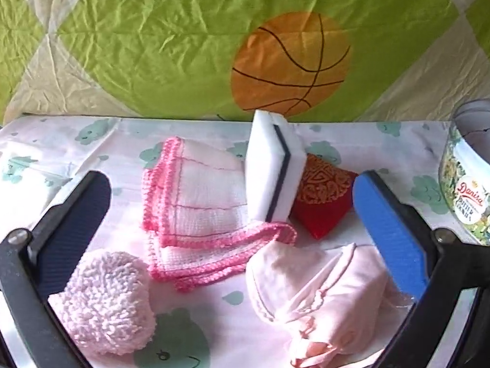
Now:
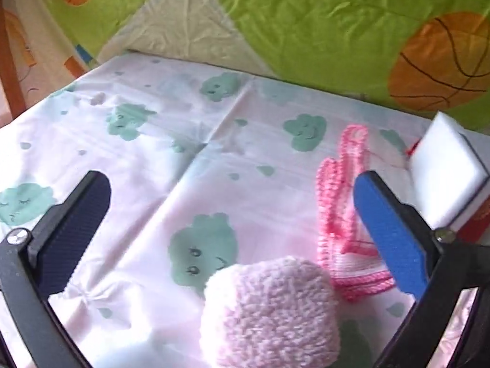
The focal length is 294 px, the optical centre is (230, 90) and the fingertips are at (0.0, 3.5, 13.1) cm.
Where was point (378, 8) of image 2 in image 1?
[200, 33]
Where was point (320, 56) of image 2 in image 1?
[163, 88]
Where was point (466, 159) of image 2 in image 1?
[265, 147]
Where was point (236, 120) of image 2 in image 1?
[99, 156]
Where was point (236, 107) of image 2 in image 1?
[100, 146]
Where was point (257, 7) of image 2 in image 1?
[103, 57]
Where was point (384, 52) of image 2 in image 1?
[217, 71]
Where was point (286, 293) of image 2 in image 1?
[96, 274]
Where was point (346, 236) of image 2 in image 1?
[160, 231]
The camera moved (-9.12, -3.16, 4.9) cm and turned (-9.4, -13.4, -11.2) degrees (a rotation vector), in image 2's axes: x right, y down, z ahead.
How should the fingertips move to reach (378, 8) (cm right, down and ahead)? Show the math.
Match in image 1: (200, 33)
Lens distortion: too large to triangulate
Depth ≈ 26.3 cm
Right of the camera ≈ 15.0 cm
Down from the camera ≈ -8.3 cm
Offset = (right, down, depth) − fingertips = (15.0, -8.3, 26.3) − (0.0, 3.5, 13.1) = (15.0, -11.8, 13.2) cm
Between the fingers? no
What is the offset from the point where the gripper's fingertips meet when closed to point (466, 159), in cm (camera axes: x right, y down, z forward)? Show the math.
Match in image 1: (265, 147)
Lens distortion: too large to triangulate
Depth ≈ 14.6 cm
Right of the camera ≈ 15.8 cm
Down from the camera ≈ 4.7 cm
Offset = (right, down, depth) − fingertips = (15.8, 4.7, 14.6) − (0.0, 3.5, 13.1) = (15.8, 1.2, 1.5) cm
Between the fingers? no
